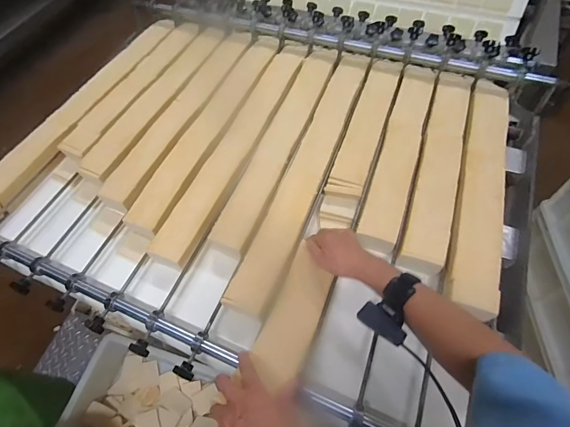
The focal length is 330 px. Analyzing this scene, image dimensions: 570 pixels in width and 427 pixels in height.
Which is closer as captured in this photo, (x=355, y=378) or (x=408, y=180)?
(x=355, y=378)

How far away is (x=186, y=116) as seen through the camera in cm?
89.6

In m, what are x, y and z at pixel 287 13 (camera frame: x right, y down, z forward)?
(0.003, -0.673, 1.170)

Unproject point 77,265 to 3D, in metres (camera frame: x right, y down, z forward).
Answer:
(-0.453, 0.115, 0.695)

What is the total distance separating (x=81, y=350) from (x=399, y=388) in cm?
150.8

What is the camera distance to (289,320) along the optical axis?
570 millimetres

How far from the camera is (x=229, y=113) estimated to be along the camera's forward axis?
0.878m

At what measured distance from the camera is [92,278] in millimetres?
661

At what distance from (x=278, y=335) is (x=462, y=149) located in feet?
1.907

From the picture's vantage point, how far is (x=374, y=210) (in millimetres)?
693

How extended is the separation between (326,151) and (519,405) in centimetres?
56.9

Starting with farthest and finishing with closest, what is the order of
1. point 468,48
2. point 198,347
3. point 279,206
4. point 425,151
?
point 468,48 > point 425,151 > point 279,206 > point 198,347

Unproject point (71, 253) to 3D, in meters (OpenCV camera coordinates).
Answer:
(-0.467, 0.088, 0.694)

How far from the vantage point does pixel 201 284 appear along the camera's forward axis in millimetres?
679

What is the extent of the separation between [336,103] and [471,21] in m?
0.785

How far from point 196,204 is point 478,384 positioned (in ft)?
1.981

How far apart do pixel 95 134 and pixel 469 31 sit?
129.5 cm

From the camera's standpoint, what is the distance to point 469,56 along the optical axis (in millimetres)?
1081

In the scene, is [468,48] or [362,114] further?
[468,48]

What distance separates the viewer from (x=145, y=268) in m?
0.669

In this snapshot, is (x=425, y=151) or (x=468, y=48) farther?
(x=468, y=48)

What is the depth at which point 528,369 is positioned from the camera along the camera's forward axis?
352 mm

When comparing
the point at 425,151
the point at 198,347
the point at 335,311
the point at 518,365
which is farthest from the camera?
the point at 425,151
